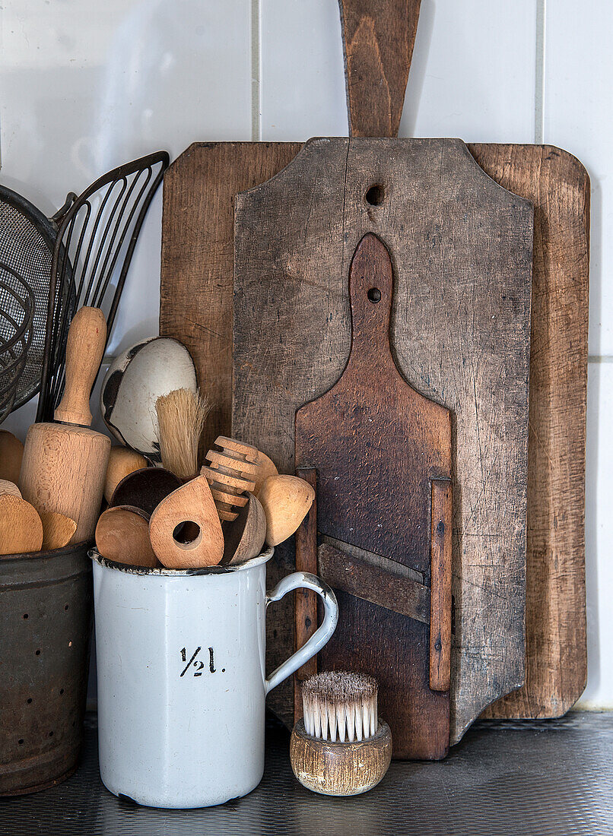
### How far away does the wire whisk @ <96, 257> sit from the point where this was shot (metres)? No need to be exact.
0.65 metres.

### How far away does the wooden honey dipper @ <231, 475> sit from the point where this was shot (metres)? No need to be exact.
0.55 metres.

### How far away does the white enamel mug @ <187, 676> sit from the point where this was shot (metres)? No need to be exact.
0.55 metres.

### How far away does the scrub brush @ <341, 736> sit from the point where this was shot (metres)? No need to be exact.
0.56 metres.

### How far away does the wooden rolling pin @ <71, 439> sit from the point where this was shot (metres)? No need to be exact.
0.57 metres.

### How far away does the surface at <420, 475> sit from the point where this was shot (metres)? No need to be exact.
0.62 metres.

